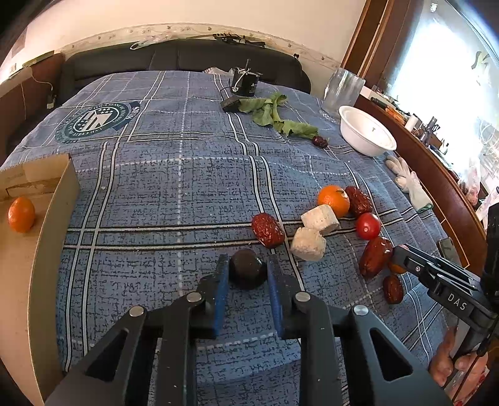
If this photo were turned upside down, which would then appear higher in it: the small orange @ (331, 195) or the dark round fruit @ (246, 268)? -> The dark round fruit.
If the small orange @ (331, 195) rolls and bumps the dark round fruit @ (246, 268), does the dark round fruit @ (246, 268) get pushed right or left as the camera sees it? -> Left.
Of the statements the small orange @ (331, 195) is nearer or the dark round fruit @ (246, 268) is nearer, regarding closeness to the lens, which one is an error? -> The small orange is nearer.
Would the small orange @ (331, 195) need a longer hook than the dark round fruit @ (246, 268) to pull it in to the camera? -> Yes.
